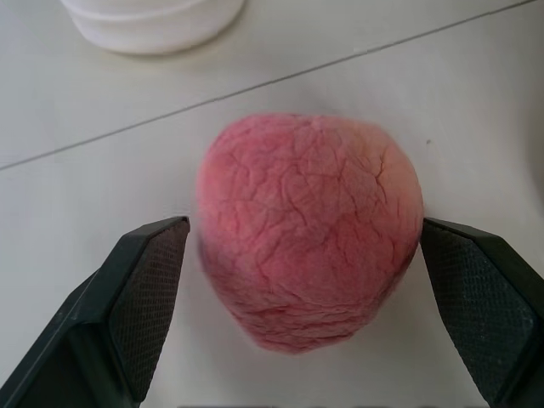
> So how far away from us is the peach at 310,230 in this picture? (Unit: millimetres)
72 millimetres
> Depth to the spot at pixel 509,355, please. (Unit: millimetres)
62 millimetres
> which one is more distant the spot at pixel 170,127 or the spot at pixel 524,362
The spot at pixel 170,127
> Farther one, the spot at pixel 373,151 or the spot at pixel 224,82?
The spot at pixel 224,82
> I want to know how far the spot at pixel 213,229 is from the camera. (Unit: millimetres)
78 millimetres
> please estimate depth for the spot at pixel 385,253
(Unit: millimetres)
76 millimetres
